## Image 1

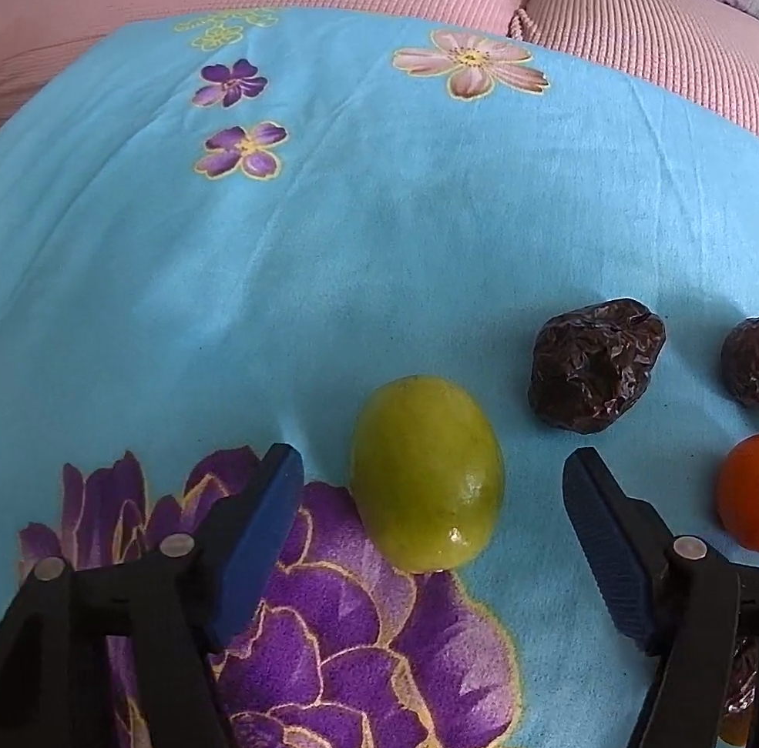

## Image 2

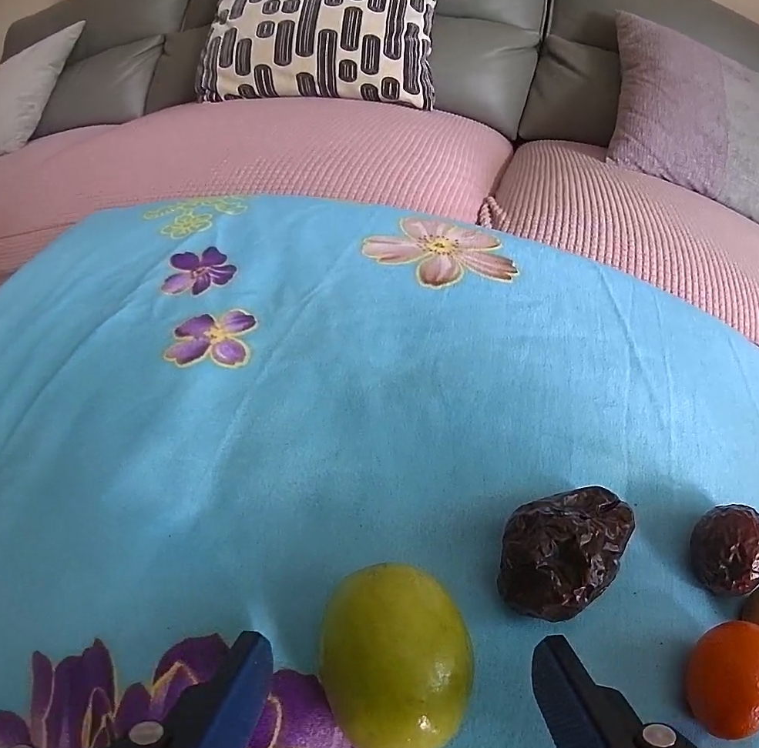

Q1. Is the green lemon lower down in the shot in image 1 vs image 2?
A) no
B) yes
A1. A

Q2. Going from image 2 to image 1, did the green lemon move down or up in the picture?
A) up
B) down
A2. A

